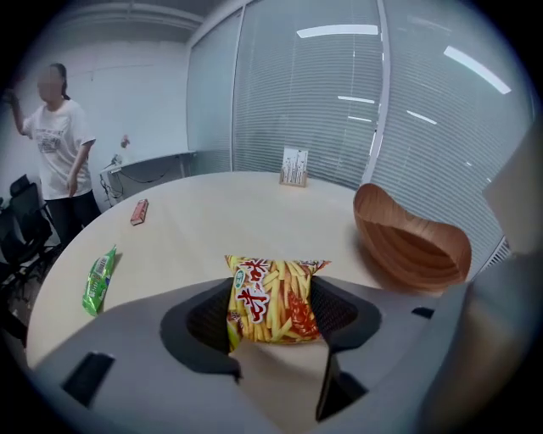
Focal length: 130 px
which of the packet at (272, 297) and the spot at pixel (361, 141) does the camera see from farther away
the spot at pixel (361, 141)
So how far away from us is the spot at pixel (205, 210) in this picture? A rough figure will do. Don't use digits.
twenty-six centimetres
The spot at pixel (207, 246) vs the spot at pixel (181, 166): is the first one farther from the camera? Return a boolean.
false
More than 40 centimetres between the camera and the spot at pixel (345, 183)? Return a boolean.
true
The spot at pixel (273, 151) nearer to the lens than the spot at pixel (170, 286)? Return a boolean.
false
